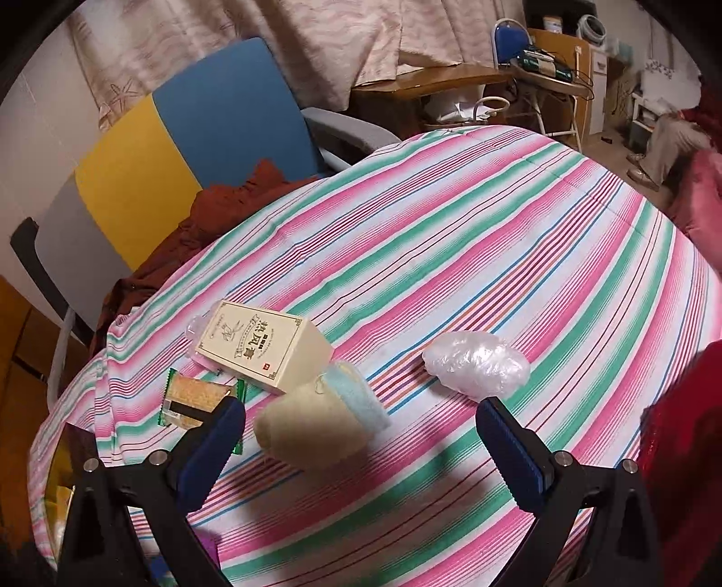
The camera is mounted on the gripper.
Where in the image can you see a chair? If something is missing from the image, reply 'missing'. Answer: (189, 131)
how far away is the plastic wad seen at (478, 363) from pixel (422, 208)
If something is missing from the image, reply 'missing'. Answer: 0.195 m
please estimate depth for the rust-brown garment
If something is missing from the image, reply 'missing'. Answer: 0.359 m
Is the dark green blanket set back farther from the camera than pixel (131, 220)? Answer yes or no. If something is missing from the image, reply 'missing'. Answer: missing
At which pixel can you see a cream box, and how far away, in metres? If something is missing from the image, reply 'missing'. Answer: (259, 345), 0.182 m
